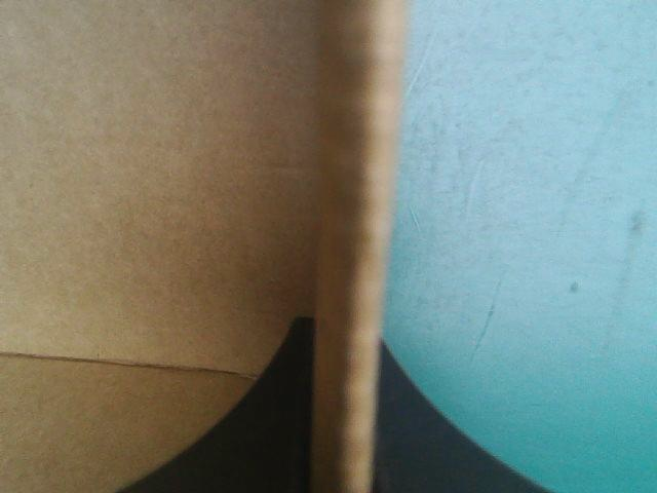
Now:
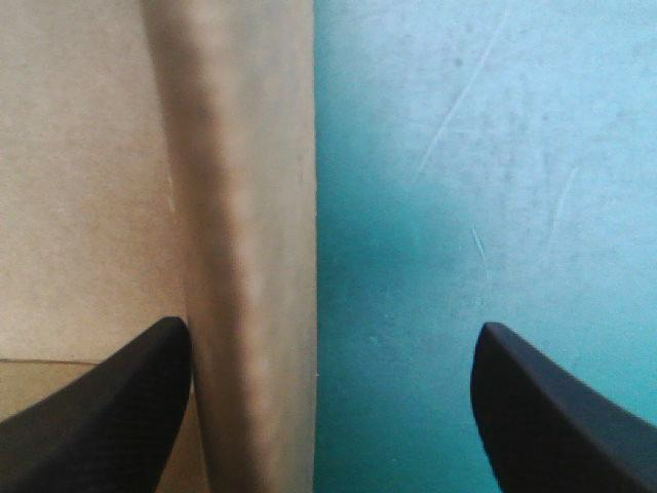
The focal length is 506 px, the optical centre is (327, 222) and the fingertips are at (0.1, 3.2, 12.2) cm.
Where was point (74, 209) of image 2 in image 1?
[108, 204]
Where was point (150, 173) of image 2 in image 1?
[188, 168]
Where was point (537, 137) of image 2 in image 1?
[453, 139]
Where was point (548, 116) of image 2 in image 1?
[460, 124]
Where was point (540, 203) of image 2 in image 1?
[457, 187]
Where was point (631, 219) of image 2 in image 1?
[525, 198]
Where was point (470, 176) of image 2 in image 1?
[406, 167]
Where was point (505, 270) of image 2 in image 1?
[435, 238]
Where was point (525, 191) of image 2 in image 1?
[446, 178]
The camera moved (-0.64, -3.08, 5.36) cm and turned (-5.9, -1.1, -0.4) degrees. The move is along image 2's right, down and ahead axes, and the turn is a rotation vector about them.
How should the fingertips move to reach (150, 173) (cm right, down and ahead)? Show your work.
Same point in image 1: (188, 168)
Lens distortion: small
With the camera's turn undone = (188, 168) rotated by (5.9, 1.1, 0.4) degrees = (197, 114)
Parallax in y = 114 − 173 = -59 px
Pixels from centre = 114 − 222 = -108 px
Depth = (focal length × move down − pixels from centre × move ahead) / parallax = (506 × (-3.08) − (-108) × 5.36) / (-59) = (-1558.48 − (-578.88)) / (-59) = -979.6 / (-59) = 16.6 cm
Right of the camera = (x − centre x) × depth / focal length = (150 − 327) × 16.6 / 506 = -5.8 cm
Down from the camera = (y − centre y) × depth / focal length = (173 − 222) × 16.6 / 506 = -1.6 cm
Offset = (right, down, depth) − fingertips = (-5.8, -1.6, 16.6) − (0.1, 3.2, 12.2) = (-5.9, -4.8, 4.4) cm
Between the fingers? no
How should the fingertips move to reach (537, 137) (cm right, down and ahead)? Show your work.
Same point in image 1: (453, 139)
Lens distortion: small
With the camera's turn undone = (453, 139) rotated by (5.9, 1.1, 0.4) degrees = (467, 85)
Parallax in x = 467 − 537 = -70 px
Pixels from centre = 467 − 327 = 140 px
Depth = (focal length × move right − pixels from centre × move ahead) / parallax = (506 × (-0.64) − 140 × 5.36) / (-70) = (-323.84 − 750.4) / (-70) = -1074.24 / (-70) = 15.3 cm
Right of the camera = (x − centre x) × depth / focal length = (537 − 327) × 15.3 / 506 = 6.3 cm
Down from the camera = (y − centre y) × depth / focal length = (137 − 222) × 15.3 / 506 = -2.6 cm
Offset = (right, down, depth) − fingertips = (6.3, -2.6, 15.3) − (0.1, 3.2, 12.2) = (6.2, -5.8, 3.1) cm
Between the fingers? no
